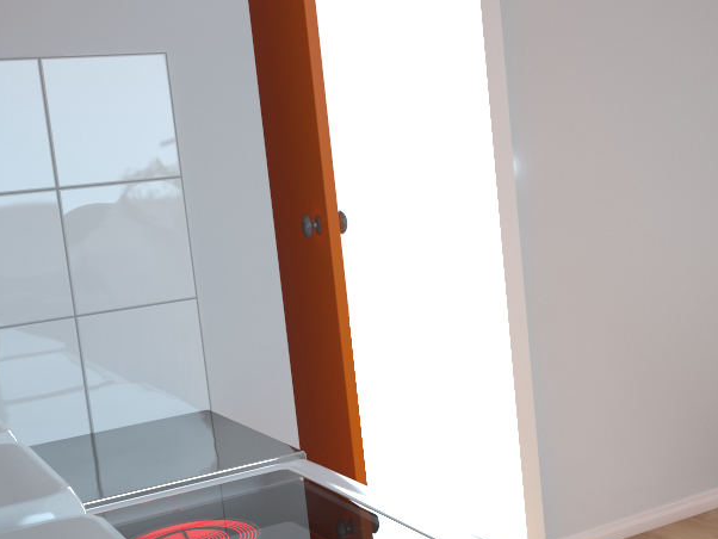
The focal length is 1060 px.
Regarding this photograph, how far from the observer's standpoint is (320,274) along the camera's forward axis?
1.80 m

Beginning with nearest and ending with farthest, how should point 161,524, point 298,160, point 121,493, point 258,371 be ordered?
point 161,524
point 121,493
point 258,371
point 298,160

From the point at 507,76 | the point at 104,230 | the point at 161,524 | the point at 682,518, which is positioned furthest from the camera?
the point at 682,518

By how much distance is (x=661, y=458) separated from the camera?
3.33 metres

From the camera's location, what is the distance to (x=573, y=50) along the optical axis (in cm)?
311

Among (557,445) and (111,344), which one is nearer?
(111,344)

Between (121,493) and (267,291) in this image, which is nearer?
(121,493)

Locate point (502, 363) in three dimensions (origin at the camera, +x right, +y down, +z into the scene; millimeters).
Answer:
(1639, 1068, 11974)

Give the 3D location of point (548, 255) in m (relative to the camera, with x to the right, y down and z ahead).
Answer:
(0.55, -0.04, 3.09)

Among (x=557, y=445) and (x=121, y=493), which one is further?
(x=557, y=445)

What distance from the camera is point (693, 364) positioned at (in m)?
3.38

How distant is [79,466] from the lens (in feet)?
4.52

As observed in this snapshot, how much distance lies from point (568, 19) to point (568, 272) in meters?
0.74

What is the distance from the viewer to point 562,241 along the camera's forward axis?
312cm

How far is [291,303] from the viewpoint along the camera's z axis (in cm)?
196

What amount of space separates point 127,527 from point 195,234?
2.06 ft

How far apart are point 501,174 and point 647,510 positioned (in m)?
1.20

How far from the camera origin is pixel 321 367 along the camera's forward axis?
185cm

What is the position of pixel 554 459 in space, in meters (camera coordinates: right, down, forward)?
(0.58, 0.57, 3.13)

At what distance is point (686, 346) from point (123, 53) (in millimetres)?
2329

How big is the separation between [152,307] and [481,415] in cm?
821

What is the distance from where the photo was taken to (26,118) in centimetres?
152

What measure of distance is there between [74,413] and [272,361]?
0.32 meters
